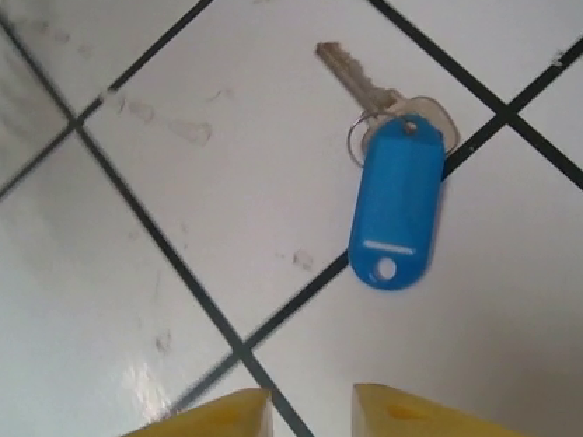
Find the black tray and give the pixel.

There isn't a black tray in this view.

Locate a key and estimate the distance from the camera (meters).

397,199, 0.149 m

